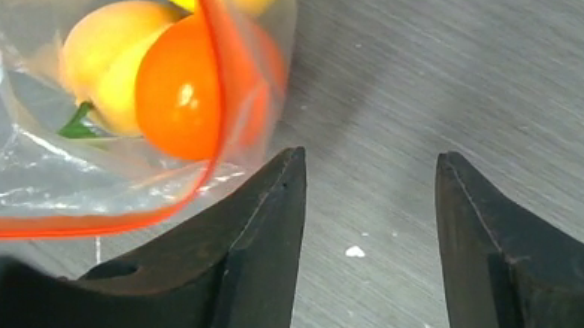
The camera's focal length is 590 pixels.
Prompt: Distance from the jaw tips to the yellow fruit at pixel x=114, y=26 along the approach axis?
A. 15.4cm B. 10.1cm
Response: A

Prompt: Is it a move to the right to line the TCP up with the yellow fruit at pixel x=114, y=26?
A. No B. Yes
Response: A

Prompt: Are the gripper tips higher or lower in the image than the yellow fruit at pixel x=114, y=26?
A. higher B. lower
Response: B

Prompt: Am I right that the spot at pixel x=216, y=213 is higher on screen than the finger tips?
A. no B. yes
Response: A

